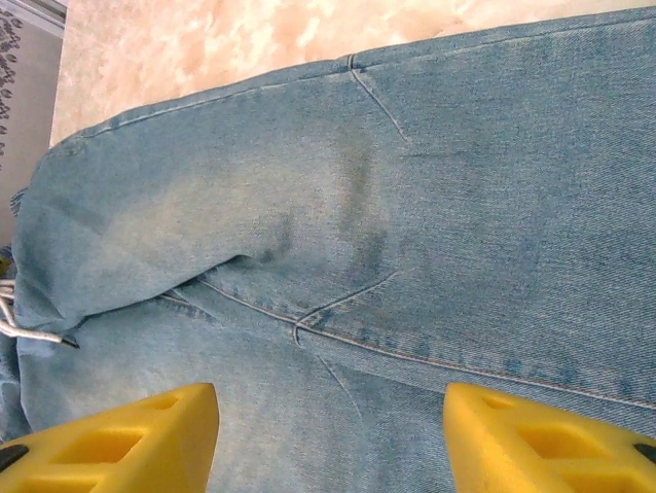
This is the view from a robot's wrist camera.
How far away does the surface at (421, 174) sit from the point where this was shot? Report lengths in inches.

10.1 in

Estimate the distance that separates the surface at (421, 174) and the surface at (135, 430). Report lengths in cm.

22.3 cm

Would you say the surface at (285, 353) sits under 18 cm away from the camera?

no

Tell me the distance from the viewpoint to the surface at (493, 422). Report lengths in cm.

7.1 cm

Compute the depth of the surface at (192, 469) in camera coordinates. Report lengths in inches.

3.1 in

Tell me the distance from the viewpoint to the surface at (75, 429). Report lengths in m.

0.069 m

